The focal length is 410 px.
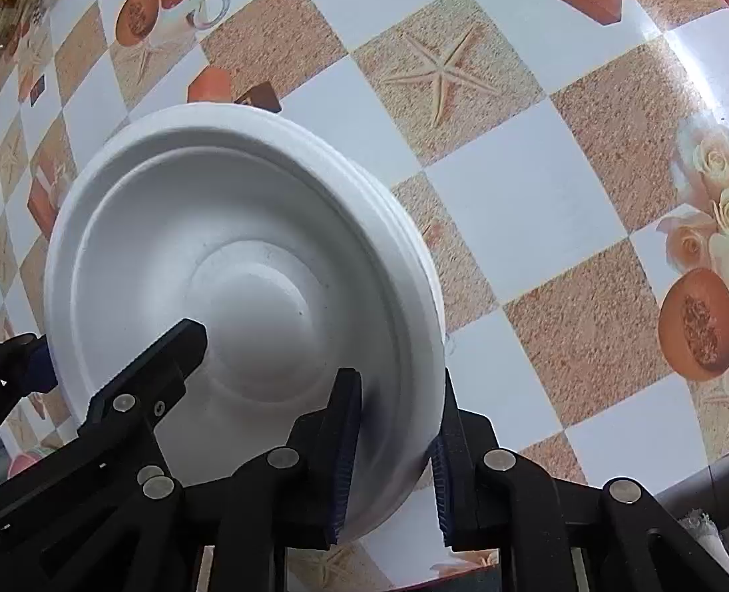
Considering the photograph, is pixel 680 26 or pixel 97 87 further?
pixel 97 87

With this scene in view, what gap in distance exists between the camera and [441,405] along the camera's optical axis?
9.1 centimetres

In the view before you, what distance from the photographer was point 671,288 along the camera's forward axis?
0.457 ft

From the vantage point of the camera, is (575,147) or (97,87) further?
(97,87)

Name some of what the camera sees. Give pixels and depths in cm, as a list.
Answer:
- upturned white bowl [258,313]: 14.9 cm

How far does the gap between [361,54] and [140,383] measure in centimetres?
16.0

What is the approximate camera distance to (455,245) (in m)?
0.168

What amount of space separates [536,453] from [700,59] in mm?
199

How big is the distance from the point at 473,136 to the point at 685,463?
191 mm

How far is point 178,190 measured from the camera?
12.4 cm

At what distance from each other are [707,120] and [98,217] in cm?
24.0

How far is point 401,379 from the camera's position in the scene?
92 millimetres

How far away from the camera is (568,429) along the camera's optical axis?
165 millimetres

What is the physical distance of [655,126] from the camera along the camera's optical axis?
128mm

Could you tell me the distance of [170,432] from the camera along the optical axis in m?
0.145

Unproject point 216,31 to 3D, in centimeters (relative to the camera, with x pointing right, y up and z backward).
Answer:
(-8.4, 14.3, -18.2)

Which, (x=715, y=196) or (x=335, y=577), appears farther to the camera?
(x=335, y=577)

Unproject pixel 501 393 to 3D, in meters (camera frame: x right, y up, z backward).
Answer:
(0.060, -0.044, -0.172)
